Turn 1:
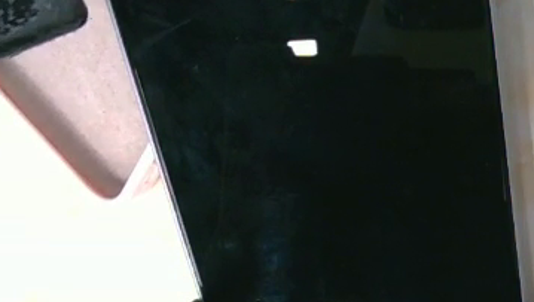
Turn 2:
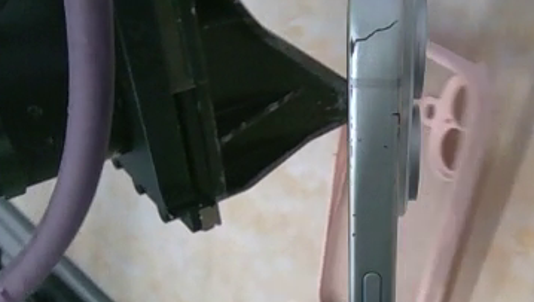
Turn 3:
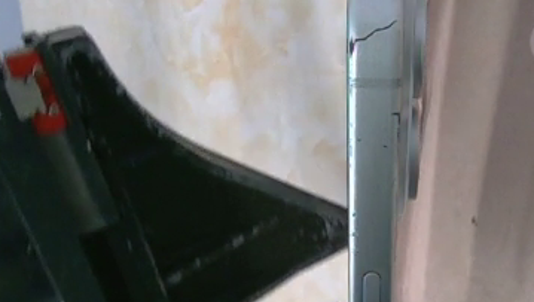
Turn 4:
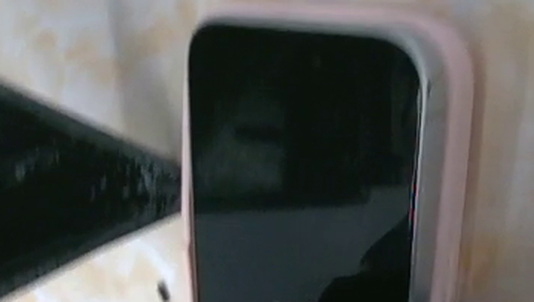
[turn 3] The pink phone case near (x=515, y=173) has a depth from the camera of 19.2 centimetres.
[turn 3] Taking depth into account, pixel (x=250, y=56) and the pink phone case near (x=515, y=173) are 15.6 centimetres apart.
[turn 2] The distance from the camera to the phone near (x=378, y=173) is 9.6 centimetres.
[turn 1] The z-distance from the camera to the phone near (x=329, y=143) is 12.9 centimetres.
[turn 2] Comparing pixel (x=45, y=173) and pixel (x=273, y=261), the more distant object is pixel (x=273, y=261).
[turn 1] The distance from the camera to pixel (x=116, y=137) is 21.3 centimetres.
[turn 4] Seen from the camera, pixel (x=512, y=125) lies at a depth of 13.1 centimetres.
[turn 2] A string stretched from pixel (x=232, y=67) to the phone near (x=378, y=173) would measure 13.8 centimetres.
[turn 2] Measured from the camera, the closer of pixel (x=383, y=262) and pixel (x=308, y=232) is pixel (x=383, y=262).
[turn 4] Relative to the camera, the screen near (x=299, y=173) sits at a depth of 14.7 centimetres.
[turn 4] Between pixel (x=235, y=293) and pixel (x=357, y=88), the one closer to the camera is pixel (x=357, y=88).
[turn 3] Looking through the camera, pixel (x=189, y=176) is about 21.1 centimetres away.
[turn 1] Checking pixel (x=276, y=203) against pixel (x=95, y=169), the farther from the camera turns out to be pixel (x=95, y=169).
